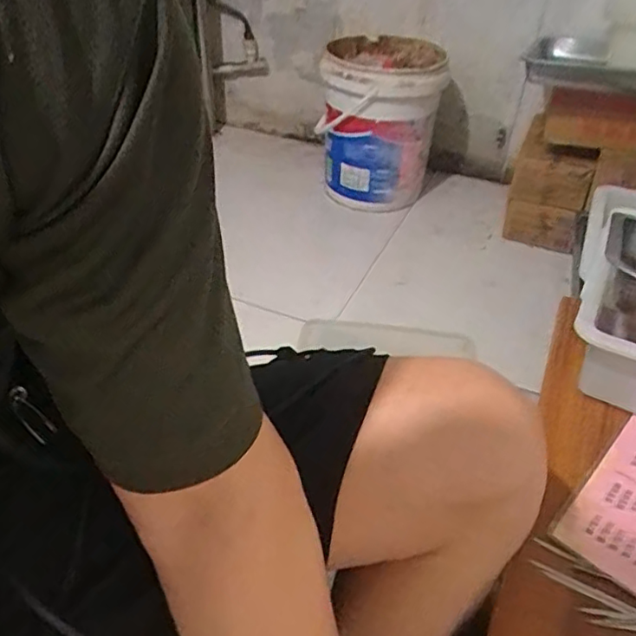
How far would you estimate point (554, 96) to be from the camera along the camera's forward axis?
121.9 centimetres

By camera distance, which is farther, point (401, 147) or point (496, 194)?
point (496, 194)

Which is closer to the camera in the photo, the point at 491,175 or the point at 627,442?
the point at 627,442

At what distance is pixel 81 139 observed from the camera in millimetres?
194

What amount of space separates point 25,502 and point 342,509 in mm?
193

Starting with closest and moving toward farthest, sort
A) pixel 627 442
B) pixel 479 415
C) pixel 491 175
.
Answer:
pixel 479 415
pixel 627 442
pixel 491 175

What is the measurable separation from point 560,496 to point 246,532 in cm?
34.3

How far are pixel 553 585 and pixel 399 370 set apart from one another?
9.13 inches

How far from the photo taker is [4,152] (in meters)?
0.183

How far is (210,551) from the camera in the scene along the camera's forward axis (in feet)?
0.990

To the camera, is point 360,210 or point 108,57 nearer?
point 108,57

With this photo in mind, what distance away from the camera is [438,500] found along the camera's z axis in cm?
36.9

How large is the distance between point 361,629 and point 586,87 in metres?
1.020

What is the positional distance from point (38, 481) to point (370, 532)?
207mm

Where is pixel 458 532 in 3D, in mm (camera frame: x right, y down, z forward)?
(90, 137, 382)

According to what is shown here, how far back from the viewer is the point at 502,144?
153.6 cm

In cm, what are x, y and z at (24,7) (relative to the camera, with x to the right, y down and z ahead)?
(-8.5, -9.0, 17.3)

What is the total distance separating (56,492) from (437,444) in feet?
0.767

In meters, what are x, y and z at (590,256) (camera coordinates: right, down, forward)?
(0.359, -0.080, 0.788)

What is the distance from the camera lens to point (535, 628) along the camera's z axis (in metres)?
0.443

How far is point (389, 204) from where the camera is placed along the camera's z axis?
1438mm

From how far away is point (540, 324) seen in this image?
1176 millimetres

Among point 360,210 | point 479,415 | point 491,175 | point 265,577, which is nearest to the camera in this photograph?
point 265,577
